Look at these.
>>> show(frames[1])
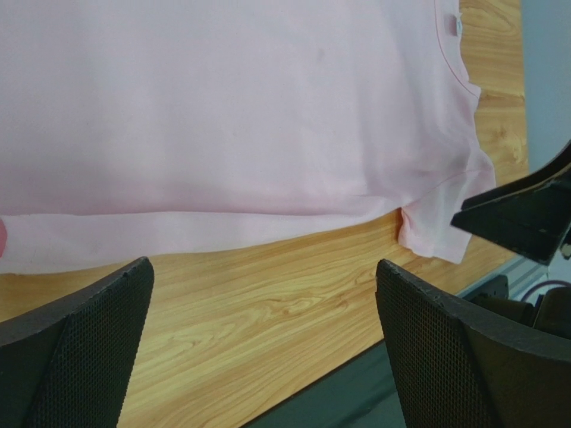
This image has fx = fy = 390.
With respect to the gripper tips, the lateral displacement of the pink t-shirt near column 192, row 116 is 5.2 cm left.
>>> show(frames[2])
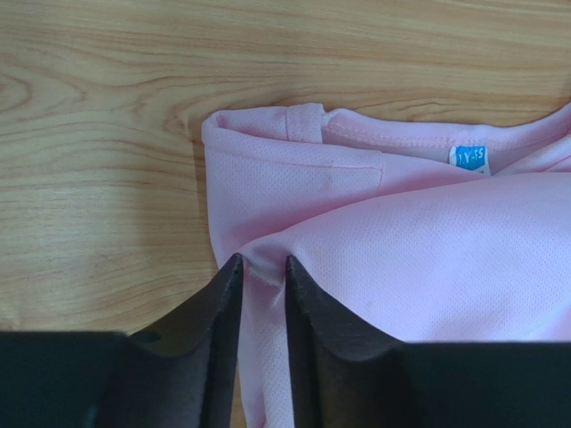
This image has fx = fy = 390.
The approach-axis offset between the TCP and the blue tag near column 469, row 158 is 7.2 cm.
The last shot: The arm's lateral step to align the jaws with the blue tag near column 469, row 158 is 10.6 cm right.
